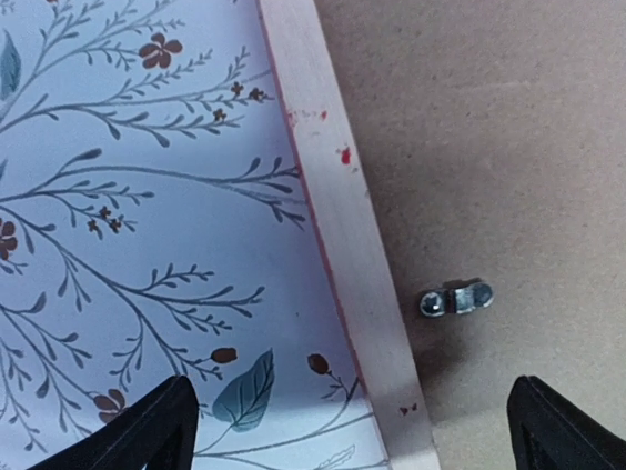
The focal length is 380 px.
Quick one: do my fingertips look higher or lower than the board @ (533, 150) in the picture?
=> lower
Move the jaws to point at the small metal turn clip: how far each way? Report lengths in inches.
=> right 1.3 inches / up 0.5 inches
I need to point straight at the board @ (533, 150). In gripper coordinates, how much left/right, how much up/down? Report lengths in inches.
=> right 2.6 inches / up 2.1 inches
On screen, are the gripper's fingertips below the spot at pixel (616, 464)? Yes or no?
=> no
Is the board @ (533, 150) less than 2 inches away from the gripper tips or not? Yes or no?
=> no
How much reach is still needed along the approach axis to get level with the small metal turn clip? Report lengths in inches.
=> around 1.2 inches
